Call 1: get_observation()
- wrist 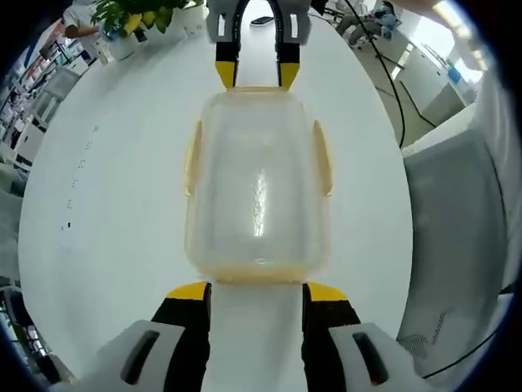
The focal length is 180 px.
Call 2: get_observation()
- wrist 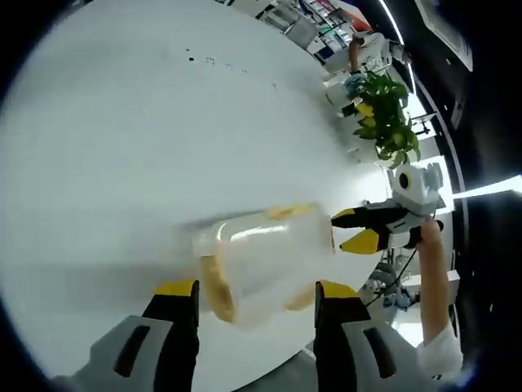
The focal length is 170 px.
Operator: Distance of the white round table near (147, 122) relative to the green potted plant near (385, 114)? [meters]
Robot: ~0.595 meters
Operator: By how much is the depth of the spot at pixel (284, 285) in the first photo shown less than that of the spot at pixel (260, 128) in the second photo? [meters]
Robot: 0.109 meters
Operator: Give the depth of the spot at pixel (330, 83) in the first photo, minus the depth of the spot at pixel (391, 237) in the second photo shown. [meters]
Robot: 0.115 meters
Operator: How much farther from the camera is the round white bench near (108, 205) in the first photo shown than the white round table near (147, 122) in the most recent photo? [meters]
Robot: 0.031 meters
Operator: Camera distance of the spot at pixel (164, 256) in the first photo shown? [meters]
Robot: ~0.181 meters
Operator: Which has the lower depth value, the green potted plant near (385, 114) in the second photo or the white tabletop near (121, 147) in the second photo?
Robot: the white tabletop
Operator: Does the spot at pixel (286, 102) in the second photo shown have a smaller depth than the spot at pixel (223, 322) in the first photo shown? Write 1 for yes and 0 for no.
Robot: 0
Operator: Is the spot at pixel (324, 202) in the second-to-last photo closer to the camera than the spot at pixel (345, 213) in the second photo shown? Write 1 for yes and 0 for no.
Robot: 1
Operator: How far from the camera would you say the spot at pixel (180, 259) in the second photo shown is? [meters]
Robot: ~0.170 meters
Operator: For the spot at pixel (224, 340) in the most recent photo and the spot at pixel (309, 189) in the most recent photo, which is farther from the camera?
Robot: the spot at pixel (309, 189) in the most recent photo
